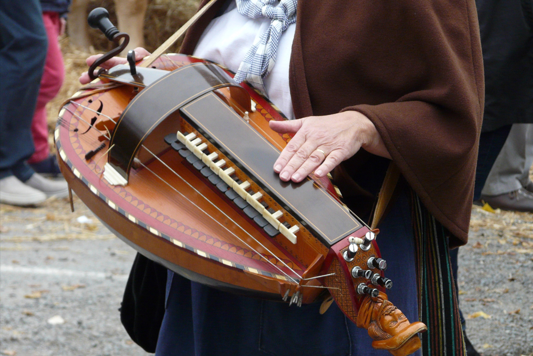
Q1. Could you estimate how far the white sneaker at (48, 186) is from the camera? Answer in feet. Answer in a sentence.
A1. From the lens, the white sneaker at (48, 186) is about 8.8 feet away.

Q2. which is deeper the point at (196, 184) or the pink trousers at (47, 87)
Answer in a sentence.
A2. Of the two, the point at (196, 184) and the pink trousers at (47, 87), the farther is the pink trousers at (47, 87).

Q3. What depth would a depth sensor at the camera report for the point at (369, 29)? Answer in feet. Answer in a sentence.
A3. The z-distance from the camera to the point at (369, 29) is 3.2 feet.

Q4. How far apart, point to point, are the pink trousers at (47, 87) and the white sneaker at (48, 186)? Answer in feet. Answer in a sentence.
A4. The segment joining the pink trousers at (47, 87) and the white sneaker at (48, 186) has a length of 1.4 feet.

